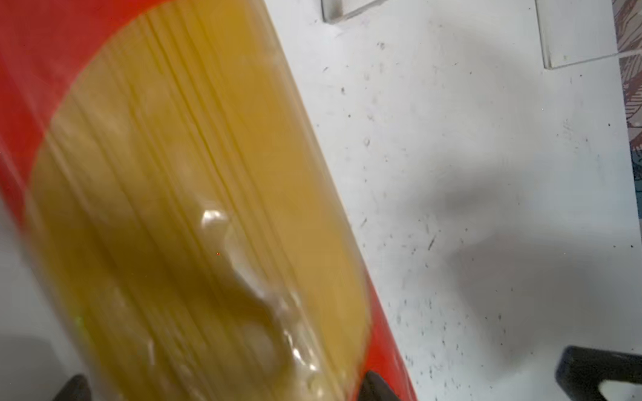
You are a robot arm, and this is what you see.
camera-to-spot at 438,386 minus camera-to-spot at 389,381?
A) 8 cm B) 13 cm
A
What's the depth of the spot at 198,92 in this frame?
A) 5 cm B) 9 cm
B
Distance of the spot at 451,203 from camera < 10 cm?
A) Yes B) No
B
